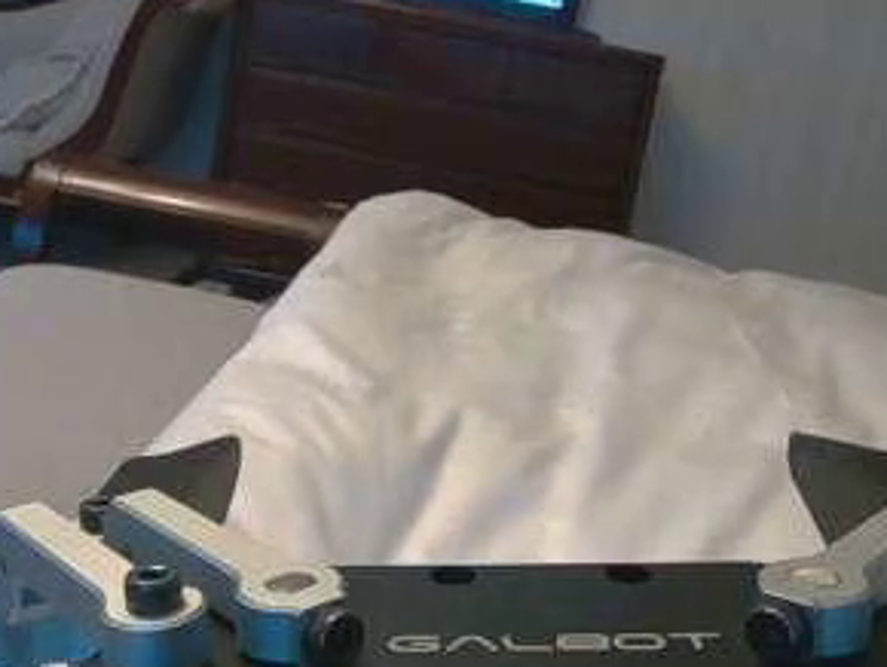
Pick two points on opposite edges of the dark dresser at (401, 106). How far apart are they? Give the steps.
True size ~ 113.4 cm
Edge pixels: (231, 82), (646, 141)
Size in the image = sqrt((646 - 231)**2 + (141 - 82)**2) = 419 px
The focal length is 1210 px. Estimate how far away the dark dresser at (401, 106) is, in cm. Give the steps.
Depth = focal length * true size / size in the image = 1210 * 113.4 / 419 = 327.5 cm
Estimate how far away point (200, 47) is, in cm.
339.4
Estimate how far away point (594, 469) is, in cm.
86.5
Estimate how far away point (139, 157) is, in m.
3.418
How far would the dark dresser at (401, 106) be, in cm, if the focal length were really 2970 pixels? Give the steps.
Depth = focal length * true size / size in the image = 2970 * 113.4 / 419 = 803.8 cm
